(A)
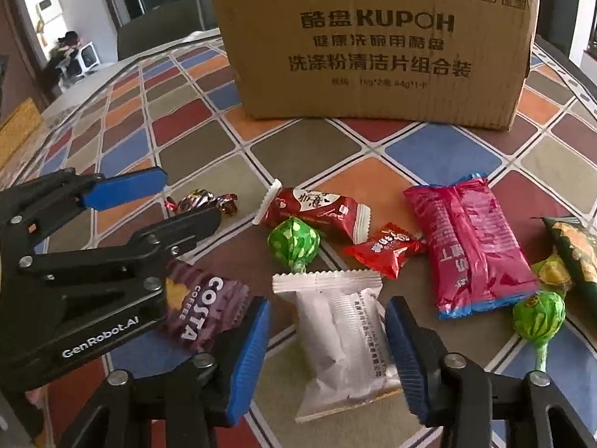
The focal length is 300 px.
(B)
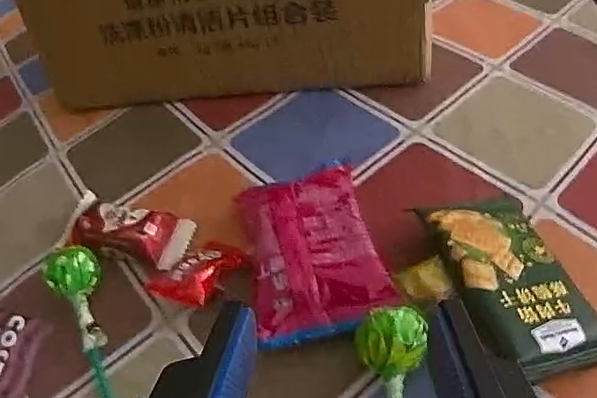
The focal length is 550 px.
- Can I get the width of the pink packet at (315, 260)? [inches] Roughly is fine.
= 2
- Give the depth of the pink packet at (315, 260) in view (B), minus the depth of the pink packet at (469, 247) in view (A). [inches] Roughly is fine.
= 3
